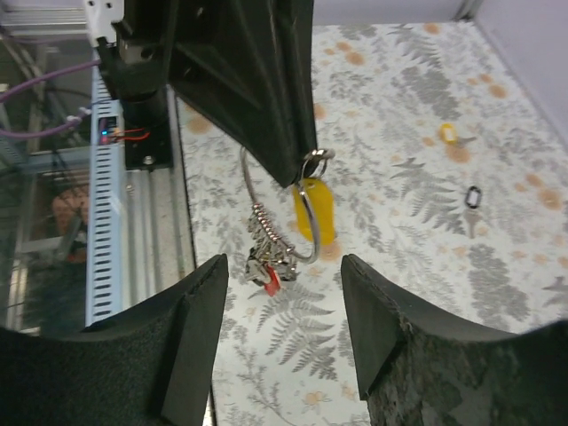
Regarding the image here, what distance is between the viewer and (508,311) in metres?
0.485

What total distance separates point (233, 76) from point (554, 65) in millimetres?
813

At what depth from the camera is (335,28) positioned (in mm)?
742

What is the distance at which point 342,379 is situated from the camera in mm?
416

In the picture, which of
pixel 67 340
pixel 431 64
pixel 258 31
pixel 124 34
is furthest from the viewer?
pixel 431 64

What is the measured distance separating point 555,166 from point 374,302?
72.2 centimetres

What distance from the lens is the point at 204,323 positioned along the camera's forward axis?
0.108 metres

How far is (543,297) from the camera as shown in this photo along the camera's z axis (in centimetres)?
50.2

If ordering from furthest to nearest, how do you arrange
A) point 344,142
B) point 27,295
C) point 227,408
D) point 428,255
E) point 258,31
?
point 344,142
point 428,255
point 27,295
point 227,408
point 258,31

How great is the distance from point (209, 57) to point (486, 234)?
530 millimetres

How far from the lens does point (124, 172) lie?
51.2 cm

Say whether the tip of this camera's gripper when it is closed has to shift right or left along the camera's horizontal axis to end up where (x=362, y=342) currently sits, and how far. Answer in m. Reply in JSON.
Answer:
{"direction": "right", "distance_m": 0.025}

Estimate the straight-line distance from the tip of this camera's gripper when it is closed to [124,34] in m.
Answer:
0.123

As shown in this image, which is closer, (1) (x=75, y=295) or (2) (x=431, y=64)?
(1) (x=75, y=295)

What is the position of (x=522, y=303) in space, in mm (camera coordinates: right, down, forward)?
(337, 125, 493)

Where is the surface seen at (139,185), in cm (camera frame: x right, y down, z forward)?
(-21.5, -4.5, 50.5)

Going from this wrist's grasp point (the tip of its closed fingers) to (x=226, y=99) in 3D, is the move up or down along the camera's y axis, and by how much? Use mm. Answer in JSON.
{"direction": "up", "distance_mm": 74}

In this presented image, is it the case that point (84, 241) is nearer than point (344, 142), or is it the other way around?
point (84, 241)

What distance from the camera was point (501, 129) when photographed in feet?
2.166

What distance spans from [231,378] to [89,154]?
1.265ft

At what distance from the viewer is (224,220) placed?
0.496m

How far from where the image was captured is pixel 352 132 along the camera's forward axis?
23.87 inches

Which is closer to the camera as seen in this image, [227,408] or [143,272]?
[227,408]

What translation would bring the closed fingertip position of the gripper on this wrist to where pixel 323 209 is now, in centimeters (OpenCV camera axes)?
(1.8, -2.2, 1.7)

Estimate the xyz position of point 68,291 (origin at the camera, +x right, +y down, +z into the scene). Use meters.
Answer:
(-0.270, 0.092, 0.425)

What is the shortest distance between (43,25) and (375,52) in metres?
0.644

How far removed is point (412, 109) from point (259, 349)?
51.0cm
